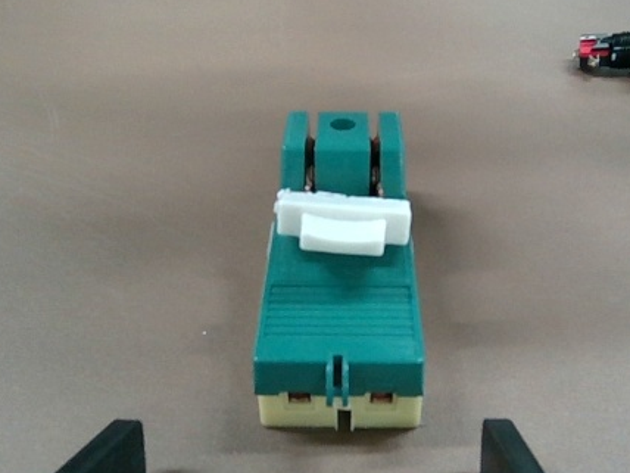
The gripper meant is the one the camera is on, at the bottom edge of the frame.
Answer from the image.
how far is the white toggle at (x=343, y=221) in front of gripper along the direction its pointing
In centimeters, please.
1.1 centimeters
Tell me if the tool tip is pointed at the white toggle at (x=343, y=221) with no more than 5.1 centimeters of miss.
no
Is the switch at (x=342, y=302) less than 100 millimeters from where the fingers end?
yes
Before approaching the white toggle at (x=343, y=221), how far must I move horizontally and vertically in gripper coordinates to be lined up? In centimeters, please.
right 0.9 centimeters, then up 6.5 centimeters
